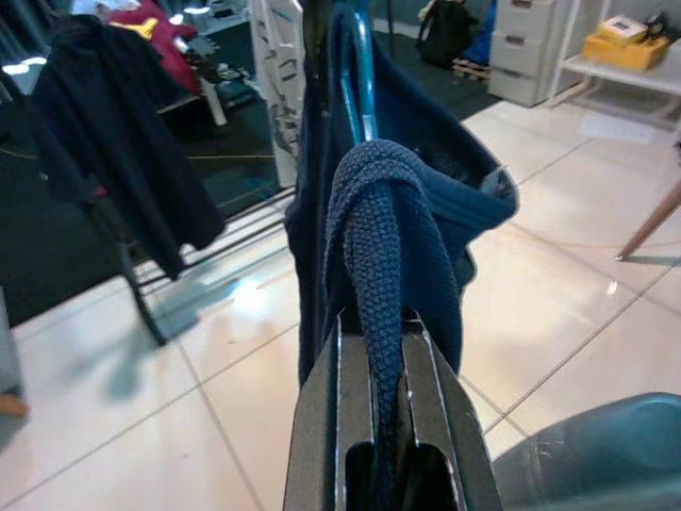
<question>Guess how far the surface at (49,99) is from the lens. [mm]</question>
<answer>885mm</answer>
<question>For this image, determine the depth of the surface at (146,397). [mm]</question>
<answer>1128mm</answer>
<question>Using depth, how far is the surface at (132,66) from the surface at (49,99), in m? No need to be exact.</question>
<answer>0.20m</answer>
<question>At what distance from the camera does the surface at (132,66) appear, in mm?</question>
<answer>1007mm</answer>
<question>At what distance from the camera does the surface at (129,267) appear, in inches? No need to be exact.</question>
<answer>47in</answer>
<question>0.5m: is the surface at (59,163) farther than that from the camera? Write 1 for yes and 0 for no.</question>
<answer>1</answer>
